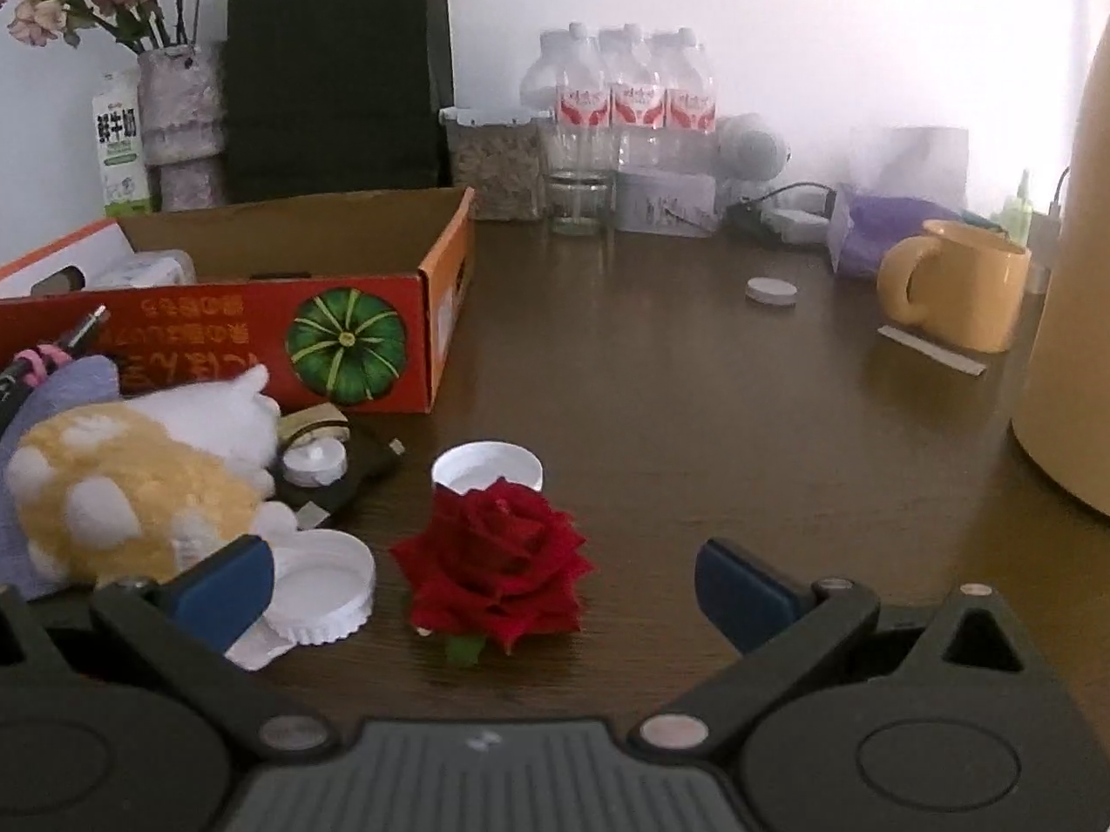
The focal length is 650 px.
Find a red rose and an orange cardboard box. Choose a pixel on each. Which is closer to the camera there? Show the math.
Red rose: at (495, 566), depth ~ 18.3 cm
Orange cardboard box: at (207, 327), depth ~ 30.1 cm
Comparison: 18.3 < 30.1
Closer: red rose
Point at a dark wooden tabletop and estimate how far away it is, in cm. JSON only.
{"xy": [660, 353], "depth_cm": 37.9}
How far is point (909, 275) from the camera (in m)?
0.381
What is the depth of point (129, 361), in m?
0.314
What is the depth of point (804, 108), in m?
0.677
